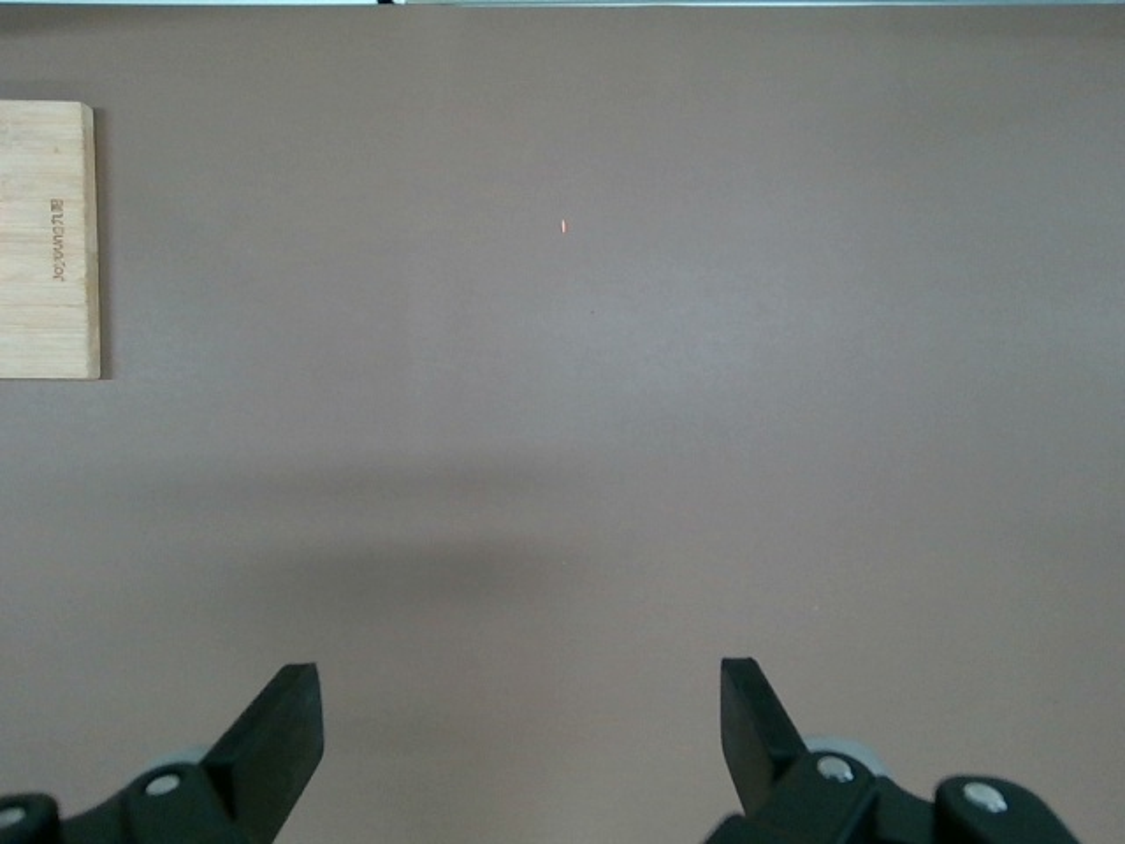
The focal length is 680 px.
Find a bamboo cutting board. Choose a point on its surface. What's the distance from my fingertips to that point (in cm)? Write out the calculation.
Where the fingertips would meet: at (522, 672), depth: about 16.4 cm
Bamboo cutting board: at (48, 210), depth: about 58.6 cm
Ahead = object depth - fingertip depth = 58.6 - 16.4 = 42.2 cm
Right of the fingertips: about -44.1 cm
Down from the fingertips: about -24.7 cm
Straight-line distance = sqrt(ahead^2 + right^2 + down^2) = sqrt(42.2^2 + (-44.1)^2 + (-24.7)^2) = 65.8 cm
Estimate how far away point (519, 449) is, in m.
0.616
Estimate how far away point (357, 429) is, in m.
0.615
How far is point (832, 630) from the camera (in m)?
0.627
